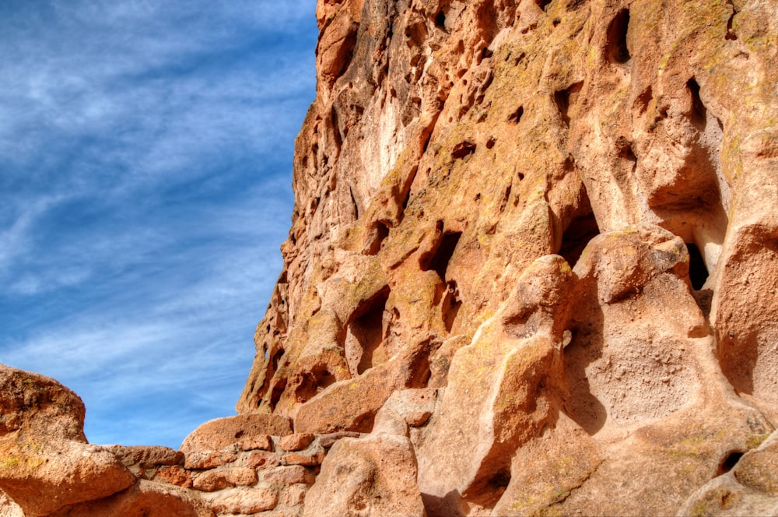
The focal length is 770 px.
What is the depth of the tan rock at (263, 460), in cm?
666.0
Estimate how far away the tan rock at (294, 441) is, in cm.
675.8
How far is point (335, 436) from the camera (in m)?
6.85
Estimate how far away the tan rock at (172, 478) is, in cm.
642.6
